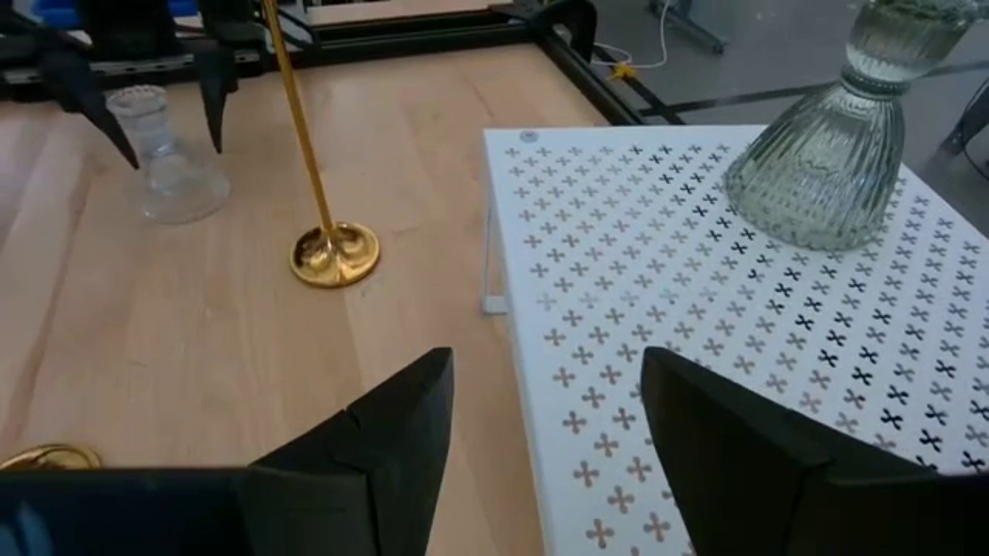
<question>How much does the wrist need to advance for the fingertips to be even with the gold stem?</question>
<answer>about 20.7 cm</answer>
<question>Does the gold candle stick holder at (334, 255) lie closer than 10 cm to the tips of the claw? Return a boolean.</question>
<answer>false</answer>
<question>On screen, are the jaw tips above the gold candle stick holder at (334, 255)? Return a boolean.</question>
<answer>false</answer>
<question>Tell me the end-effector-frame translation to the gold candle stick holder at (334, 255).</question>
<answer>13.5 cm left, 5.9 cm down, 26.7 cm forward</answer>
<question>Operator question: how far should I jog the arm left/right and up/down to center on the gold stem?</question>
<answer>13.1 cm left, 8.3 cm up</answer>
